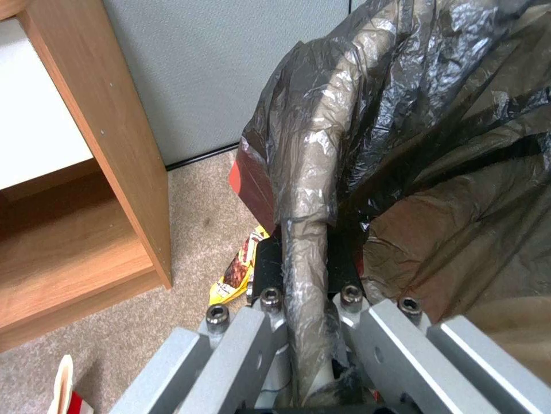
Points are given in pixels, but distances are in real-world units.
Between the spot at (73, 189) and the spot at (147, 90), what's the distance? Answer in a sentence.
A straight line from the spot at (73, 189) to the spot at (147, 90) would be 26.6 cm long.
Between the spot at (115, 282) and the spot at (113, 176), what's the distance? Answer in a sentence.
A straight line from the spot at (115, 282) to the spot at (113, 176) would be 19.1 cm long.
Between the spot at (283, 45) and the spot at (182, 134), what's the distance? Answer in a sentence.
A straight line from the spot at (283, 45) to the spot at (182, 134) would be 32.0 cm long.
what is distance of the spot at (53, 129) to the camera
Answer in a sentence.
The distance between the camera and the spot at (53, 129) comes out to 36.2 cm.
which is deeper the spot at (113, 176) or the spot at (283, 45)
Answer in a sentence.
For the spot at (113, 176) versus the spot at (283, 45), the deeper object is the spot at (283, 45).
